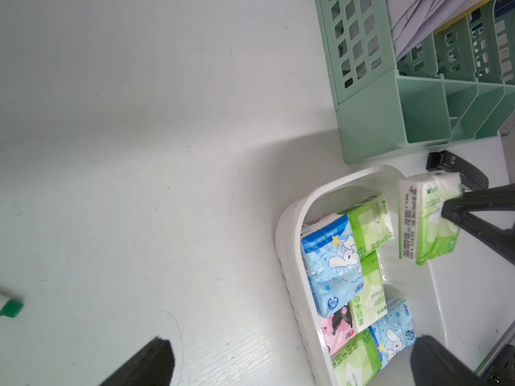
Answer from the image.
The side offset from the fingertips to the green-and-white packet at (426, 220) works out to 11.3 cm right.
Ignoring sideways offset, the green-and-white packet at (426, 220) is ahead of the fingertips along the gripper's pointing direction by 12.5 cm.
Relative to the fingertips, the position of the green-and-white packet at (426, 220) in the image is higher.
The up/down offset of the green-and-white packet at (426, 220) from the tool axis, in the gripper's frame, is 2.1 cm down.
